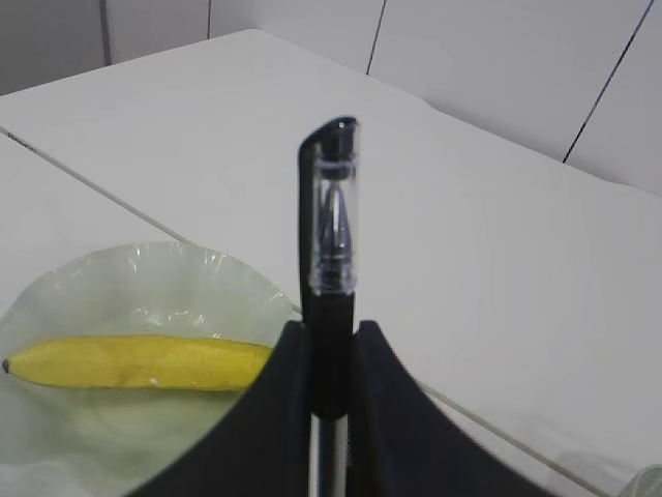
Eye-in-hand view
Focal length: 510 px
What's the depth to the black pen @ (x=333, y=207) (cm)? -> The black pen @ (x=333, y=207) sits 10.5 cm from the camera.
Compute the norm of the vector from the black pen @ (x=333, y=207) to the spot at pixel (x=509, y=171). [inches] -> Between the black pen @ (x=333, y=207) and the spot at pixel (x=509, y=171), the distance is 29.9 in.
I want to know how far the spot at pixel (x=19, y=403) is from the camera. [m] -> The estimated depth of the spot at pixel (x=19, y=403) from the camera is 0.336 m.
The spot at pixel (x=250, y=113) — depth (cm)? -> The camera sees the spot at pixel (x=250, y=113) at a depth of 79.6 cm.
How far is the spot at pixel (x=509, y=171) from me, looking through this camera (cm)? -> From where the picture was taken, the spot at pixel (x=509, y=171) is about 80.6 cm away.
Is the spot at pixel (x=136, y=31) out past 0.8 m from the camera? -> yes
